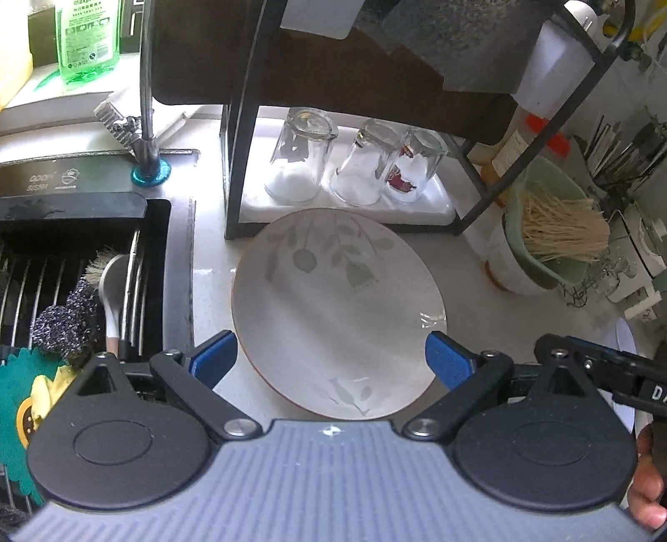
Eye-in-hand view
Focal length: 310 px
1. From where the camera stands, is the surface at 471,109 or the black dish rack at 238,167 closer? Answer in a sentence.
In the comparison between the surface at 471,109 and the black dish rack at 238,167, the closer to the camera is the black dish rack at 238,167.
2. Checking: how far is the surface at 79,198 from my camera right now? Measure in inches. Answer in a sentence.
The camera sees the surface at 79,198 at a depth of 9.3 inches.
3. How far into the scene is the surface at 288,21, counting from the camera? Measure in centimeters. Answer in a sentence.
Measured from the camera, the surface at 288,21 is 12.9 centimeters away.
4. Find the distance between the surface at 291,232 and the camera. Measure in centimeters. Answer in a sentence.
In camera coordinates, the surface at 291,232 has a depth of 27.1 centimeters.
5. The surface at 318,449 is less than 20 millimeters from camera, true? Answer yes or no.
No
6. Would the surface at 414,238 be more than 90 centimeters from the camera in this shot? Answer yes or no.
No
